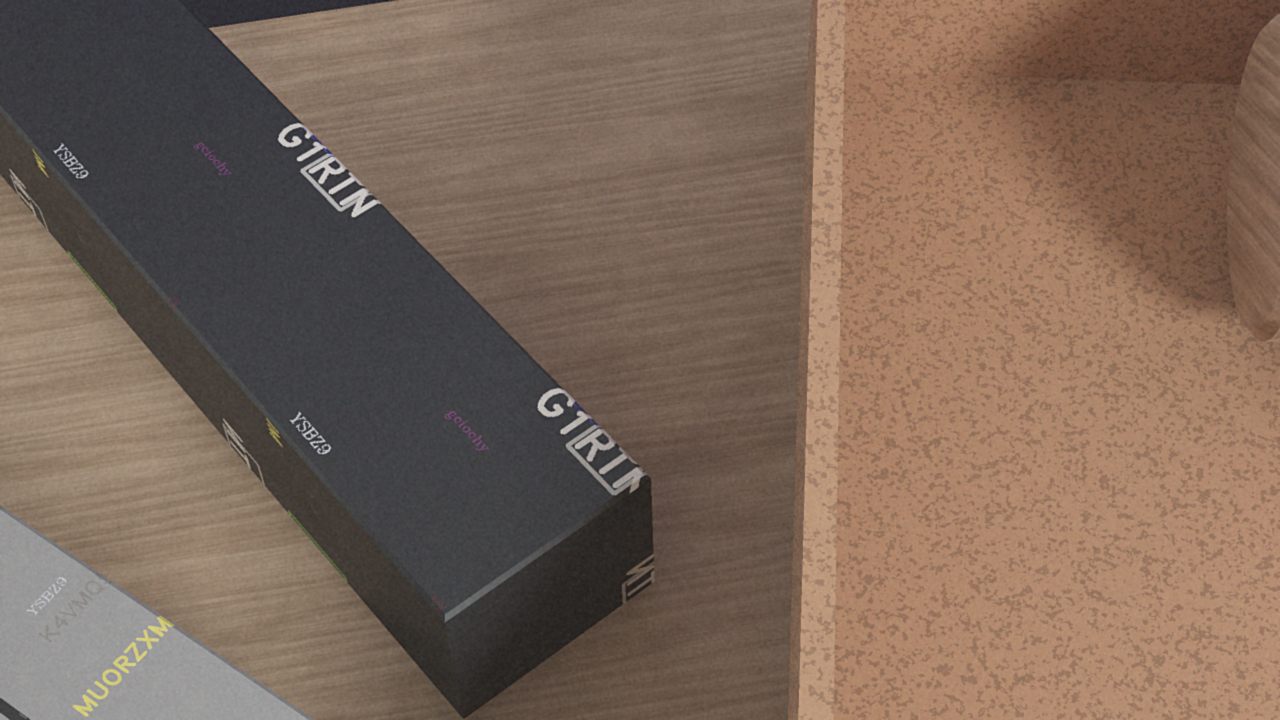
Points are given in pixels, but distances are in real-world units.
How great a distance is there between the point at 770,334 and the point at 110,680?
16.7 centimetres

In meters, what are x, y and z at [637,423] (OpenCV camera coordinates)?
(0.000, 0.012, 0.421)

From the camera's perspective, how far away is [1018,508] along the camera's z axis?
0.404 metres

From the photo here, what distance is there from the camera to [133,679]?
0.313m

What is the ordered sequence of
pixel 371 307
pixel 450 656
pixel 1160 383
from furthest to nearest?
pixel 1160 383, pixel 371 307, pixel 450 656

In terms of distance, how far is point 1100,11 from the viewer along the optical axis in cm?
45.1

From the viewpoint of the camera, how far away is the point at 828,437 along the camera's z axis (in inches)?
12.91

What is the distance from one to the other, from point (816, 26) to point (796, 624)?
0.363 ft

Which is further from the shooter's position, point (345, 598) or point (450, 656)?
point (345, 598)

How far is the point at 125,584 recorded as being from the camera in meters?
0.402

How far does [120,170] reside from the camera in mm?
414

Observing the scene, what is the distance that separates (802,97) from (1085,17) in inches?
2.47

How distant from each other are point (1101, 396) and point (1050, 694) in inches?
2.62

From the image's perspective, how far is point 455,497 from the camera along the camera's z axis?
368 millimetres

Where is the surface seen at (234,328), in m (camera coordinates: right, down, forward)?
(-0.074, -0.006, 0.391)

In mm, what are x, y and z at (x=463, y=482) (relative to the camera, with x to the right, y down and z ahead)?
(-30, 21, 370)

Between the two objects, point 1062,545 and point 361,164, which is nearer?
point 1062,545

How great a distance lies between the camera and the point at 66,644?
0.316 meters

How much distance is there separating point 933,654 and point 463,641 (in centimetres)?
8.6

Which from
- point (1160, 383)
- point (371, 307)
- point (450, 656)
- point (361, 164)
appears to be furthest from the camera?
point (361, 164)

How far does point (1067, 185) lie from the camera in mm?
450

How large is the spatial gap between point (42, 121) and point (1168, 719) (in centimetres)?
24.1

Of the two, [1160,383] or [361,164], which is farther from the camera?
[361,164]
